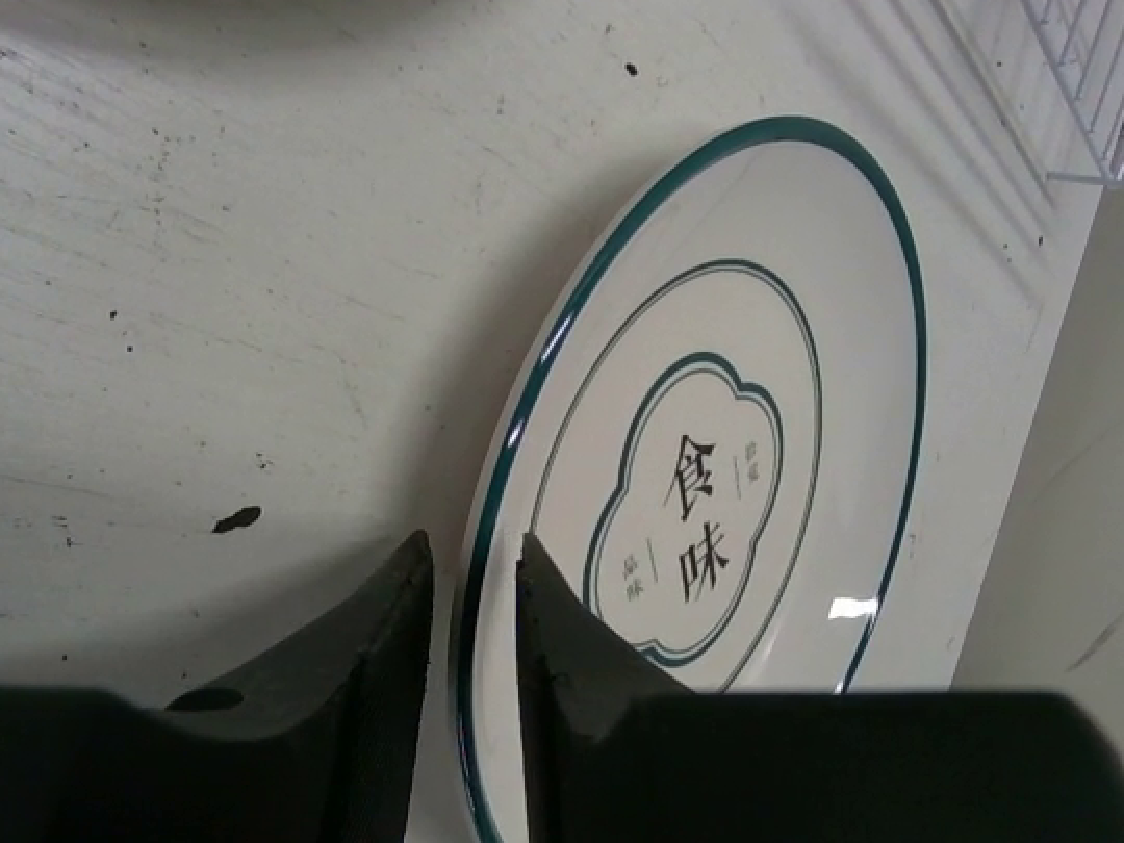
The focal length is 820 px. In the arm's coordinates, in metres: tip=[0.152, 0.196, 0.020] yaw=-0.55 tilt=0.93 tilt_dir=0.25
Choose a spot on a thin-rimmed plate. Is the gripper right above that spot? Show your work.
Thin-rimmed plate: pixel (696, 515)
Going straight down, the gripper lands at: (474, 554)
Offset right in the image: about 0.088 m
Offset up in the image: about -0.016 m (as if seen from straight overhead; perspective puts the point's pixel above the landing spot)
Image right, in the arm's axes = (cos(yaw), sin(yaw)) = (cos(-0.55), sin(-0.55)) = (0.853, -0.523)
Image up, in the arm's axes = (-sin(yaw), cos(yaw)) = (0.523, 0.853)
Move = offset right * image right + offset up * image up = 0.088 * (0.853, -0.523) + (-0.016) * (0.523, 0.853) = (0.067, -0.060) m
Target = tip + move = (0.152, 0.196) + (0.067, -0.060) = (0.219, 0.136) m
Distance to move = sqrt(0.067^2 + (-0.060)^2) = 0.090 m
Lined up (within 0.02 m)? 0.090 >= 0.02, so no
